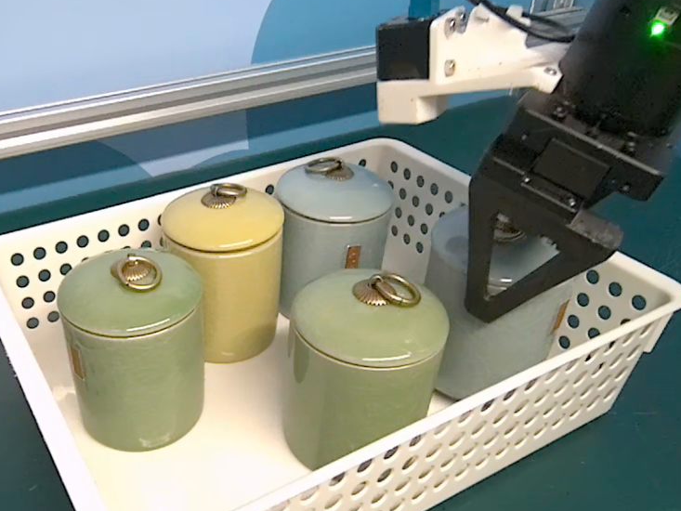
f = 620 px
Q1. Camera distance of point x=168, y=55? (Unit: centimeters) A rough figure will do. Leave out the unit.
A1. 61

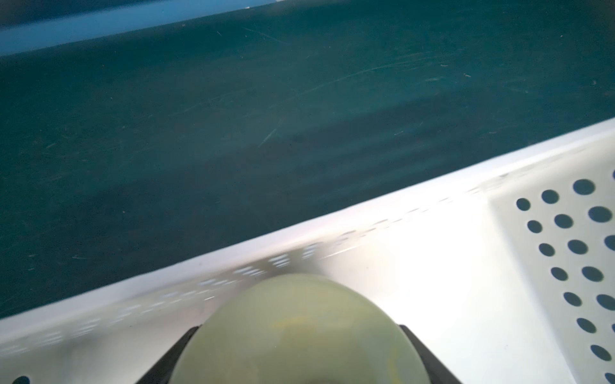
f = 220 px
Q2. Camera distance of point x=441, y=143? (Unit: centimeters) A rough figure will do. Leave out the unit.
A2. 17

